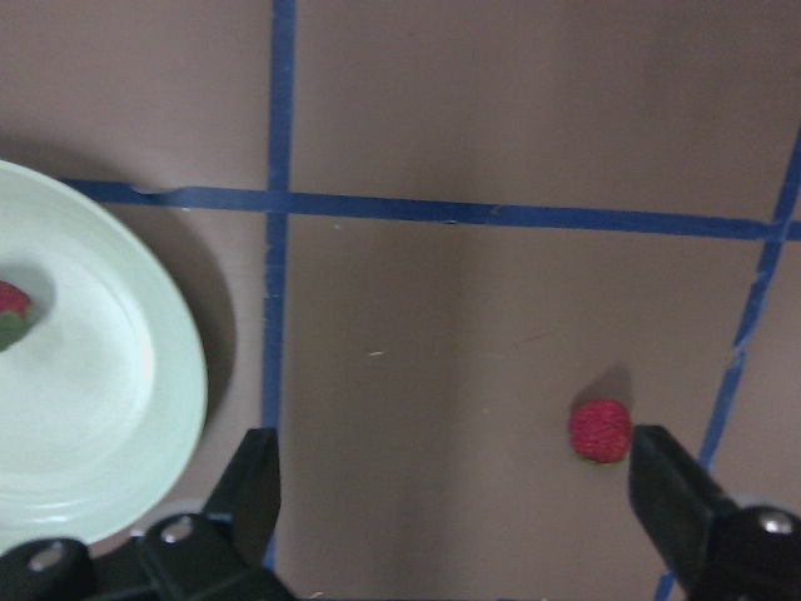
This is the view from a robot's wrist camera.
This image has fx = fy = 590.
the plate at [113, 425] side relative to gripper (left/right) = Left.
TCP to the plate at [113, 425] along tool axis = 12 cm.
sideways offset of the berry at [598, 430] from fingertips = 8 cm to the right.
distance from camera to the berry at [598, 430] = 29 cm.
